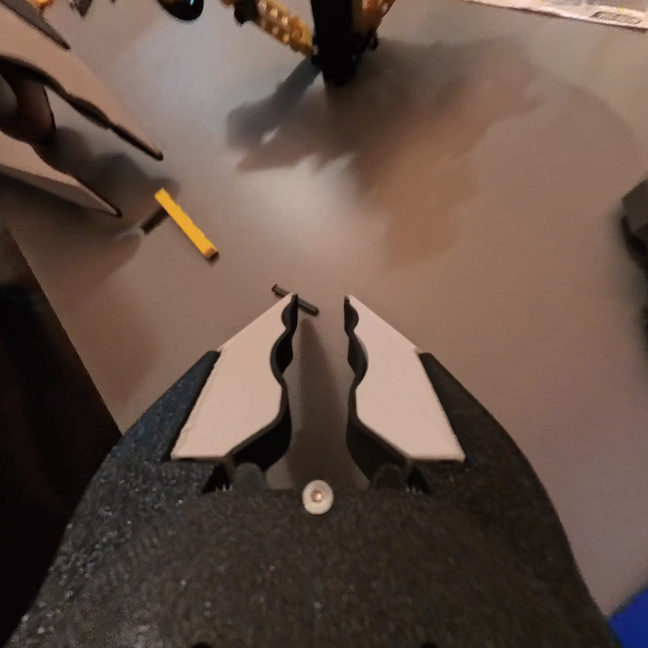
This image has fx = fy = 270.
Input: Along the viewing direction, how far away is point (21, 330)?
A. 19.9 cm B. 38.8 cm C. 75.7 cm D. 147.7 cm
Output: A
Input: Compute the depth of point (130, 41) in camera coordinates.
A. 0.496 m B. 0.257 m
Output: B
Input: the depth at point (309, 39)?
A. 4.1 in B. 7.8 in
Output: B
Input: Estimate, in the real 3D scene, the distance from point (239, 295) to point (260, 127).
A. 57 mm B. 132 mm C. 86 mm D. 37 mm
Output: B
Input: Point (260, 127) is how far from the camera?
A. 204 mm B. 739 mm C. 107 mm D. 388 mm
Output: A
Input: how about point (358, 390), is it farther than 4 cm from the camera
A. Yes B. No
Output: A
